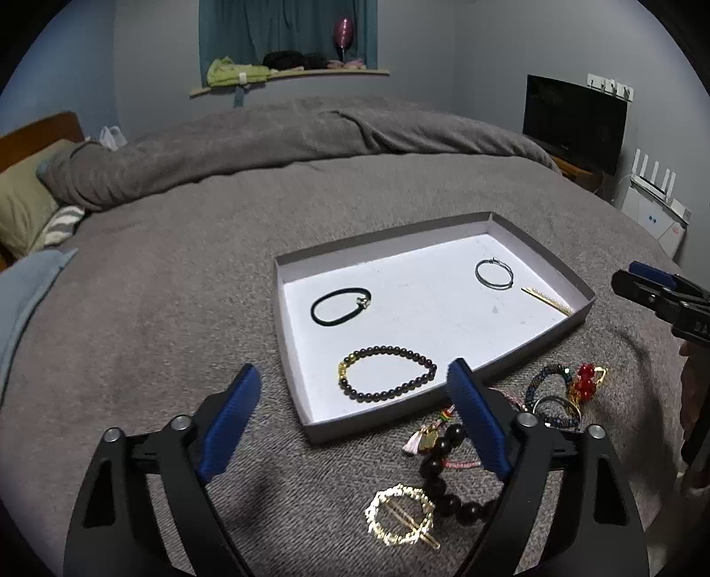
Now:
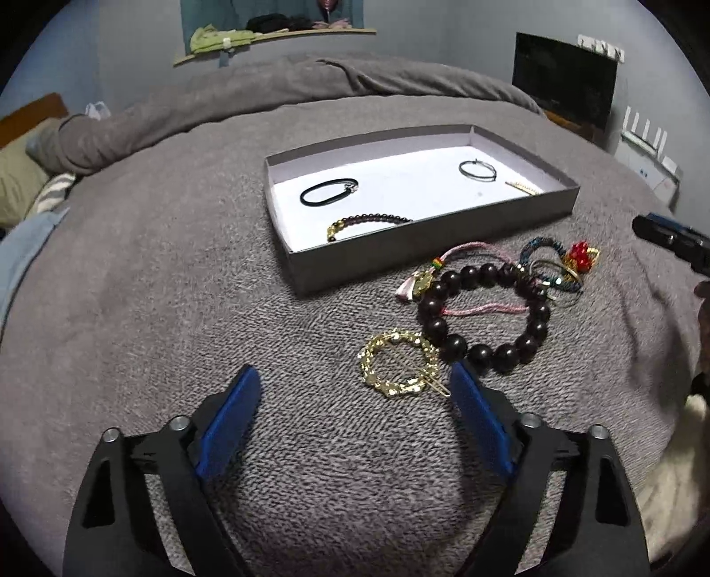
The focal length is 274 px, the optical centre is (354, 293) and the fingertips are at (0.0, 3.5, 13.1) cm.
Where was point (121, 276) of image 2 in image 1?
[130, 370]
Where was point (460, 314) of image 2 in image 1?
[459, 467]
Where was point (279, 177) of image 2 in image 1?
[290, 276]
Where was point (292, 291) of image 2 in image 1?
[305, 438]
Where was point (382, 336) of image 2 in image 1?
[387, 491]
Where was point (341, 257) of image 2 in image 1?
[352, 422]
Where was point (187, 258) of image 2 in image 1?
[197, 370]
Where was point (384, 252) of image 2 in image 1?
[394, 412]
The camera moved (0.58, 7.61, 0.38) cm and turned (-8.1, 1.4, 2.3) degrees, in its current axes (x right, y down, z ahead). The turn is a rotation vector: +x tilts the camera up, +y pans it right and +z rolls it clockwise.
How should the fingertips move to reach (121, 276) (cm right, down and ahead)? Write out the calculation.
Match in image 1: (130, 370)
Lens distortion: too large to triangulate
Estimated depth ~ 19.8 cm
Right of the camera ~ -23.2 cm
Down from the camera ~ -1.7 cm
From the fingertips = (right, down, depth) - fingertips = (-23.2, -1.7, 19.8) - (0.0, 3.5, 13.1) = (-23.2, -5.2, 6.7) cm
Between the fingers? no
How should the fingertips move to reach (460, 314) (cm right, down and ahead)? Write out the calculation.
Match in image 1: (459, 467)
Lens distortion: too large to triangulate
Estimated depth ~ 15.3 cm
Right of the camera ~ 6.3 cm
Down from the camera ~ 1.3 cm
From the fingertips = (right, down, depth) - fingertips = (6.3, 1.3, 15.3) - (0.0, 3.5, 13.1) = (6.3, -2.2, 2.2) cm
Between the fingers? no
